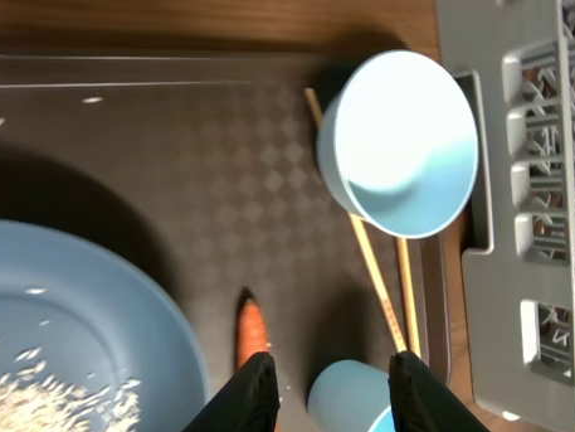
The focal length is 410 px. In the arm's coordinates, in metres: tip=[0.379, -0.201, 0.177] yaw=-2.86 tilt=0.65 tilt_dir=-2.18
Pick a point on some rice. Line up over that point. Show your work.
Rice: at (5, 416)
Going straight down, the gripper lands at: (180, 263)
Offset right in the picture ≈ -0.088 m
Offset up in the picture ≈ -0.073 m
Picture right, in the arm's axes = (cos(yaw), sin(yaw)) = (cos(-2.86), sin(-2.86)) = (-0.961, -0.278)
Picture up, in the arm's axes = (-sin(yaw), cos(yaw)) = (0.278, -0.961)
Move = offset right × picture right + offset up × picture up = -0.088 × (-0.961, -0.278) + (-0.073) × (0.278, -0.961) = (0.064, 0.095) m
New position = tip + move = (0.379, -0.201) + (0.064, 0.095) = (0.443, -0.106) m
Distance to move = √(0.064² + 0.095²) = 0.115 m
Lined up before moving (within 0.02 m)? 0.115 ≥ 0.02, so no
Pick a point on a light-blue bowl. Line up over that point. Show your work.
Light-blue bowl: at (396, 140)
Going straight down, the gripper lands at: (180, 263)
Offset right in the picture ≈ 0.155 m
Offset up in the picture ≈ 0.086 m
Picture right, in the arm's axes = (cos(yaw), sin(yaw)) = (cos(-2.86), sin(-2.86)) = (-0.961, -0.278)
Picture up, in the arm's axes = (-sin(yaw), cos(yaw)) = (0.278, -0.961)
Move = offset right × picture right + offset up × picture up = 0.155 × (-0.961, -0.278) + 0.086 × (0.278, -0.961) = (-0.125, -0.126) m
New position = tip + move = (0.379, -0.201) + (-0.125, -0.126) = (0.254, -0.327) m
Distance to move = √((-0.125)² + (-0.126)²) = 0.177 m
Lined up before moving (within 0.02 m)? 0.177 ≥ 0.02, so no
